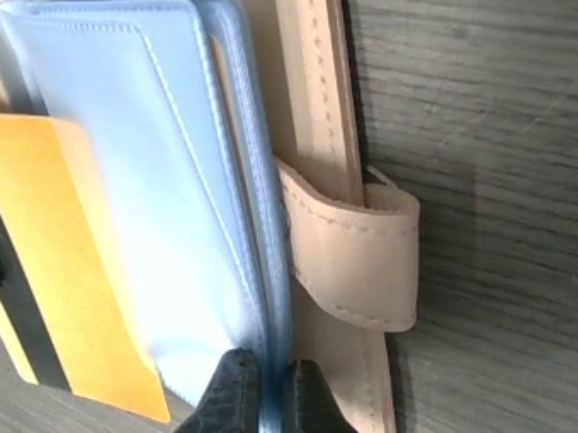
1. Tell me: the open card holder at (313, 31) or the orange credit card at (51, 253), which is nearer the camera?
The open card holder
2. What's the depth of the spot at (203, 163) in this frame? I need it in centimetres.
~12.9 cm
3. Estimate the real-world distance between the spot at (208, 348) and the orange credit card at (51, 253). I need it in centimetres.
~4.8 cm
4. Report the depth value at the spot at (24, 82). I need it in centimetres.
~15.5 cm
